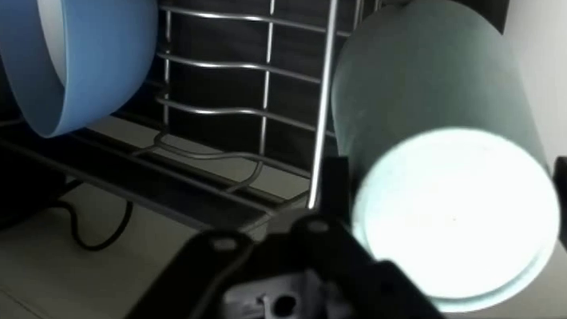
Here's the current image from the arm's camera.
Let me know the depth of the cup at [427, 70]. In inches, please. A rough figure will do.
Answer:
7 in, roughly.
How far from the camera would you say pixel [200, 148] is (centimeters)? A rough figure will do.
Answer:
The depth is 45 cm.
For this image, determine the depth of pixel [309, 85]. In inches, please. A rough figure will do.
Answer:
15 in.
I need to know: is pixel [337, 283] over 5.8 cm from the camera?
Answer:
yes
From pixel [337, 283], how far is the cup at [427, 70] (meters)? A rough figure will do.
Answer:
My estimate is 0.09 m.
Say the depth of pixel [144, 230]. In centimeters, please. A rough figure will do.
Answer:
It's 56 cm away.
